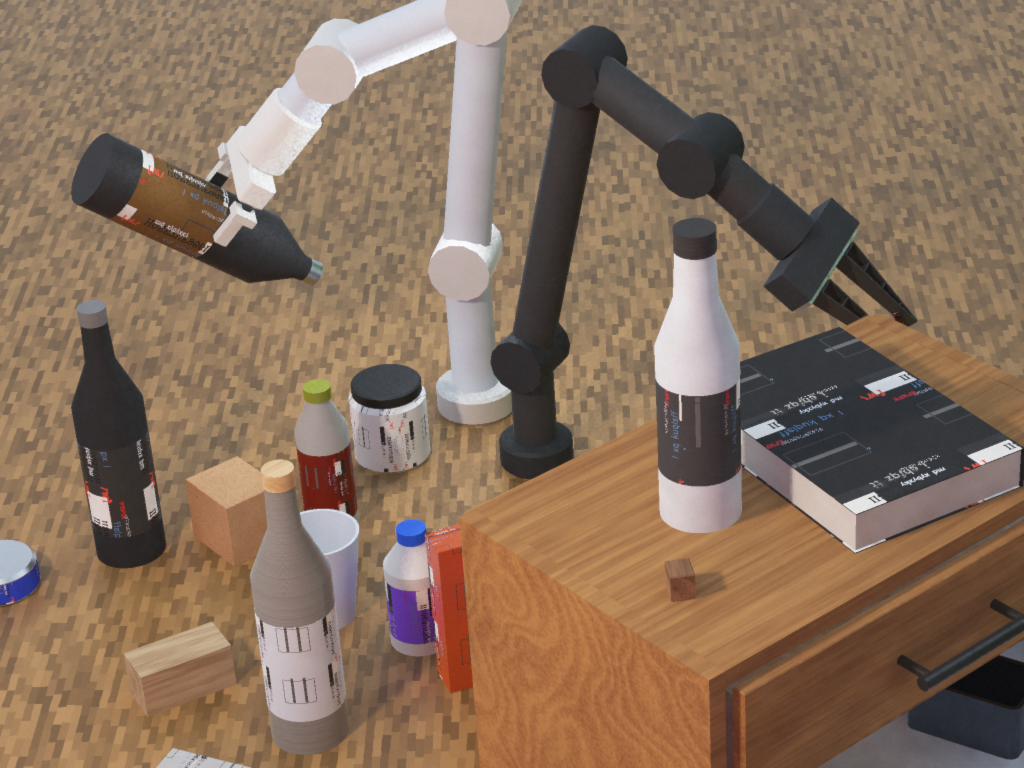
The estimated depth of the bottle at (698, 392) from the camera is 5.5 feet.
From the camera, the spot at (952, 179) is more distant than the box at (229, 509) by 2.5 feet.
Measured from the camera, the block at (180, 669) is 7.7 feet away.
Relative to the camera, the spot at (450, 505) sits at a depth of 8.7 feet.
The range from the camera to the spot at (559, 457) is 8.8 feet.
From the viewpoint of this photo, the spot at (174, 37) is 12.8 feet away.
